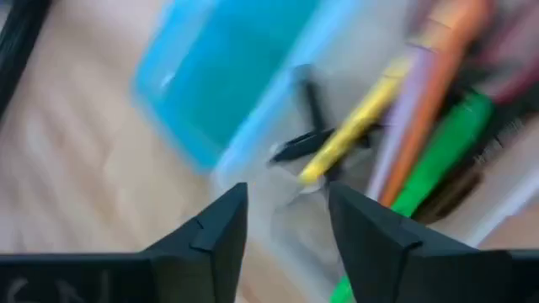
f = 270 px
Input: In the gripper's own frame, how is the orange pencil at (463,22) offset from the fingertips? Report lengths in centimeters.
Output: The TCP reaches the orange pencil at (463,22) after a tool-frame translation of 7.9 cm to the right, 6.8 cm up and 4.2 cm forward.
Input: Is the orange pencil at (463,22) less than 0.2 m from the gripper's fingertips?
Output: yep
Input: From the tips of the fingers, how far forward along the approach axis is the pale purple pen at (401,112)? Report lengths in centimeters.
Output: The pale purple pen at (401,112): 3.2 cm.
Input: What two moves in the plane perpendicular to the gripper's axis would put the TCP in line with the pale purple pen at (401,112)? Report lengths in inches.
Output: Move 2.1 in to the right and 1.1 in up.
